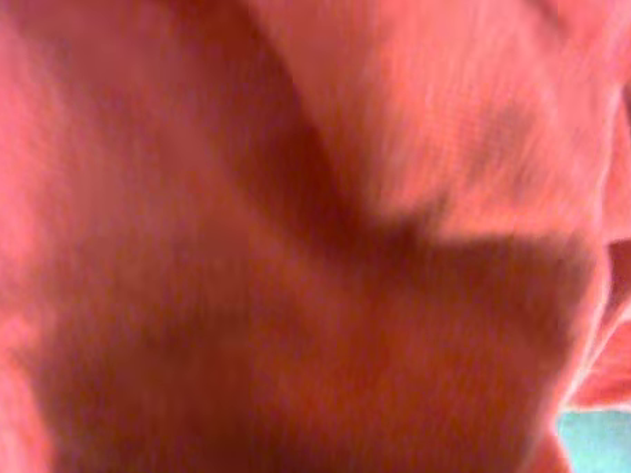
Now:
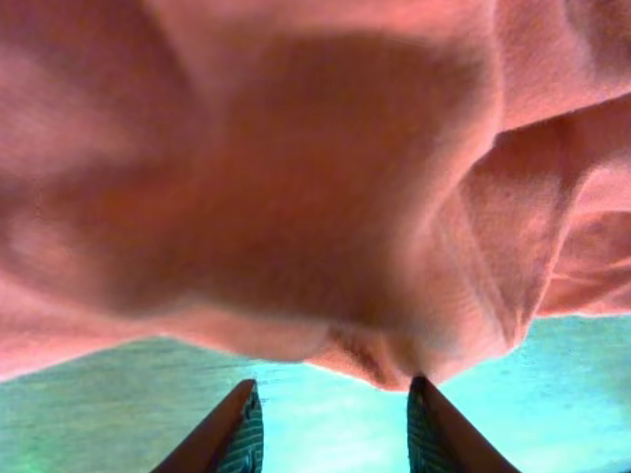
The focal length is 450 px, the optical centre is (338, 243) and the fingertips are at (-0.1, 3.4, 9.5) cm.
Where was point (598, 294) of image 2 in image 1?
out of view
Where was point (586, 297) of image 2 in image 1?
[625, 392]
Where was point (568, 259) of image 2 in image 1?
[607, 356]
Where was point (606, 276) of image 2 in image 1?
out of view
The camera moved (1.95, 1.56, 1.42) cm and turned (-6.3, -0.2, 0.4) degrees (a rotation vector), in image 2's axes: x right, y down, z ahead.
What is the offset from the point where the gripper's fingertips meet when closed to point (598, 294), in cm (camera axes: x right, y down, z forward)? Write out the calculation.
Same point in image 1: out of view, so can't triangulate
Depth by eye ≈ 13.0 cm
Right of the camera = (x - centre x) * depth / focal length = (598 - 338) * 13.0 / 450 = 7.5 cm
Down from the camera = (y - centre y) * depth / focal length = (294 - 243) * 13.0 / 450 = 1.5 cm
From the fingertips = (right, down, depth) - fingertips = (7.5, 1.5, 13.0) - (-0.1, 3.4, 9.5) = (7.6, -1.9, 3.5) cm
Between the fingers? no
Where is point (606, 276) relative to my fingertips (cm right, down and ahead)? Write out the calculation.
Same point in image 1: out of view, so can't triangulate
Depth by eye ≈ 13.0 cm
Right of the camera = (x - centre x) * depth / focal length = (606 - 338) * 13.0 / 450 = 7.7 cm
Down from the camera = (y - centre y) * depth / focal length = (276 - 243) * 13.0 / 450 = 1.0 cm
From the fingertips = (right, down, depth) - fingertips = (7.7, 1.0, 13.0) - (-0.1, 3.4, 9.5) = (7.8, -2.4, 3.5) cm
Between the fingers? no
